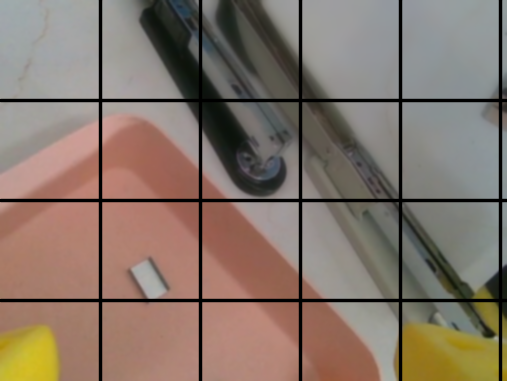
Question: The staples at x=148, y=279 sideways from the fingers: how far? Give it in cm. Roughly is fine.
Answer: It's 4 centimeters left.

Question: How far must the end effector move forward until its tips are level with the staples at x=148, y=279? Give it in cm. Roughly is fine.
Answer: About 10 centimeters, forward only.

